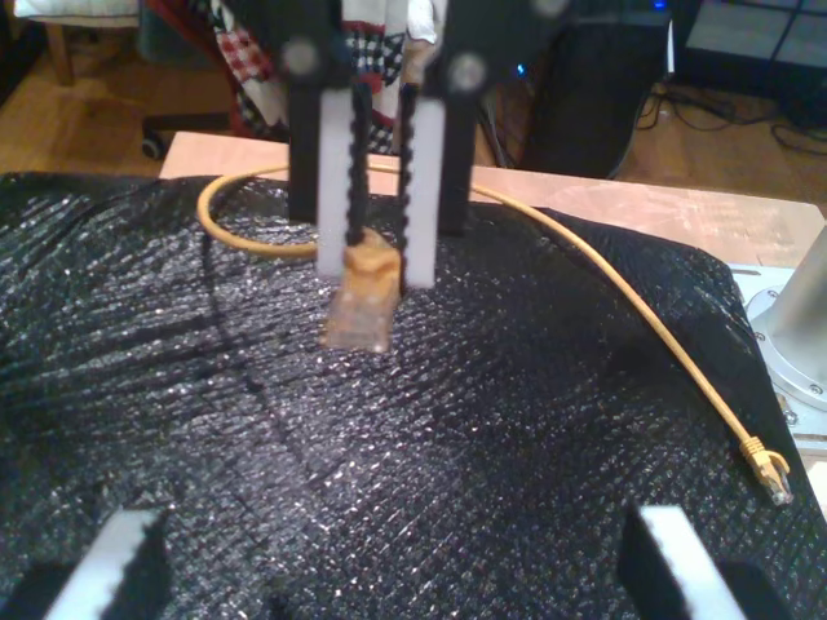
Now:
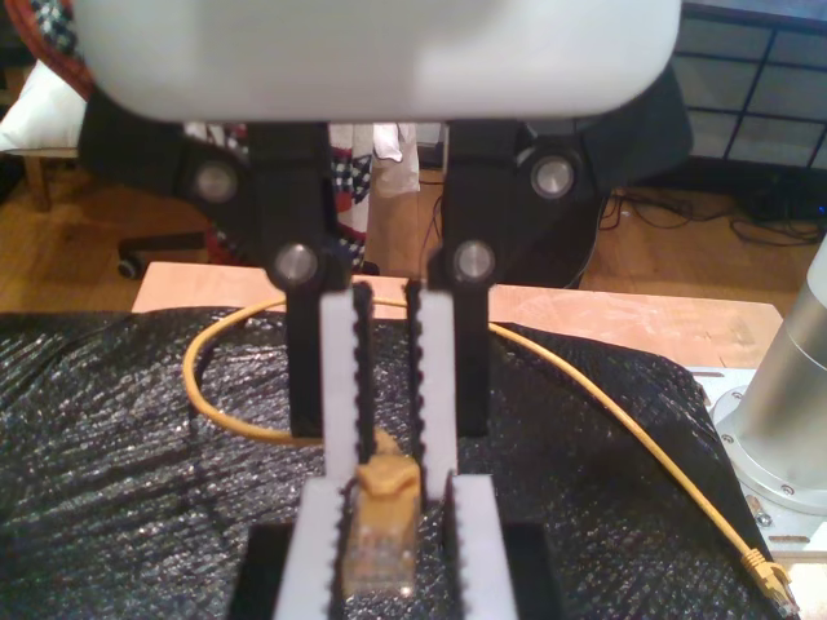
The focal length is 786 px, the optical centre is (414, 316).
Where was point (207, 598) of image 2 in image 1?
[235, 457]
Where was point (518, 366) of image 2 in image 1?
[552, 251]
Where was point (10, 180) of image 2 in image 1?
[33, 51]
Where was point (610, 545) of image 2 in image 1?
[635, 430]
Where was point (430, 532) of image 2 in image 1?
[456, 408]
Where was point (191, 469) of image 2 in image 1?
[220, 335]
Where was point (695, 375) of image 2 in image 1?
[732, 271]
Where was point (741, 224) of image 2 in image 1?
[782, 129]
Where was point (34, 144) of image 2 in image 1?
[57, 10]
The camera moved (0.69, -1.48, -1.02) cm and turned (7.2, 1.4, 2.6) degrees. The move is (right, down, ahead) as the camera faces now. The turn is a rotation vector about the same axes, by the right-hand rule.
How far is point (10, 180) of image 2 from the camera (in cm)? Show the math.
Same point in image 1: (33, 51)
Lens distortion: small
Without the rotation = (33, 51) rotated by (-7.2, -1.4, -2.6) degrees = (13, 172)
Shift in y = 172 − 180 = -8 px, too small to triangulate
Estimated depth ≈ 211.1 cm
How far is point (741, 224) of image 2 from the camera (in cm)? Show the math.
Same point in image 1: (782, 129)
Lens distortion: small
Without the rotation = (782, 129) rotated by (-7.2, -1.4, -2.6) degrees = (745, 217)
Shift in y = 217 − 224 = -7 px, too small to triangulate
Estimated depth ≈ 247.5 cm
